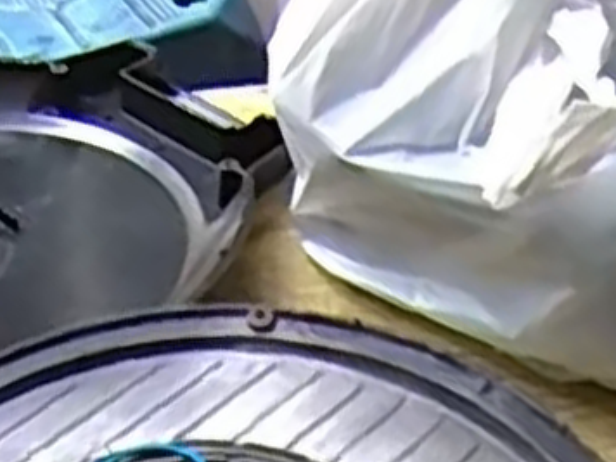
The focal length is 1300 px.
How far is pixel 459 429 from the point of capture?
475mm

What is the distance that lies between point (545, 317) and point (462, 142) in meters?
0.080

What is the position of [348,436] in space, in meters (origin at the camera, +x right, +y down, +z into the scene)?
(0.014, 0.074, 0.477)

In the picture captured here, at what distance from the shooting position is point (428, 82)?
1.848 ft

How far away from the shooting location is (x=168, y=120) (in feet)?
2.523

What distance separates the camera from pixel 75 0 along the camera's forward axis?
0.924 metres

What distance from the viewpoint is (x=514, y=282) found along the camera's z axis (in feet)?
1.831

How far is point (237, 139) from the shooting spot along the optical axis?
0.712 meters

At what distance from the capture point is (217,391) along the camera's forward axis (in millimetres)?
499

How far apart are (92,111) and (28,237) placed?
13.9cm

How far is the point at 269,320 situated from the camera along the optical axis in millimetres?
518

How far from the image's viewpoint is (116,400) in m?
0.497

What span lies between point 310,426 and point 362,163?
12.9cm

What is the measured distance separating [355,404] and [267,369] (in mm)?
38

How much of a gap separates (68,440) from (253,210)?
9.21 inches

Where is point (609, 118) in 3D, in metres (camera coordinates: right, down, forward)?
(0.104, -0.039, 0.463)

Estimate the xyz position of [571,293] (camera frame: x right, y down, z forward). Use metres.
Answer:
(0.106, 0.025, 0.540)

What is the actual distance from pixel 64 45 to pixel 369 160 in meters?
0.372
